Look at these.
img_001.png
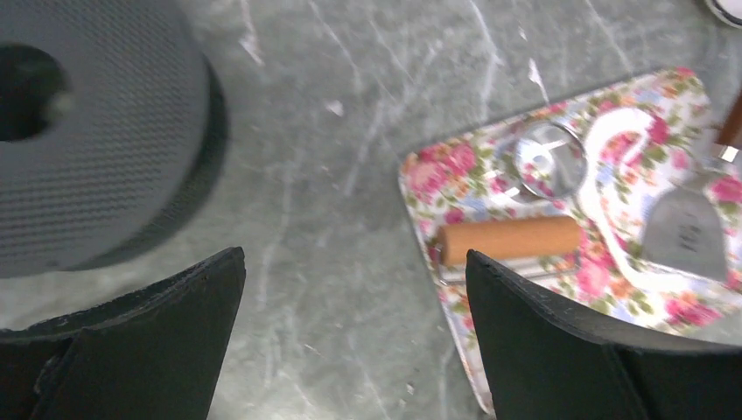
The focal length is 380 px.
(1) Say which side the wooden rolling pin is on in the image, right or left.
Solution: right
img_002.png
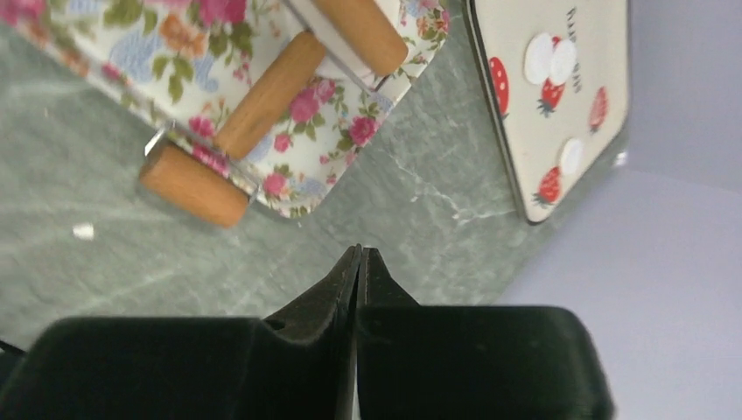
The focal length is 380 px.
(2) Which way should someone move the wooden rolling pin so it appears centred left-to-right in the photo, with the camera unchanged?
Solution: right
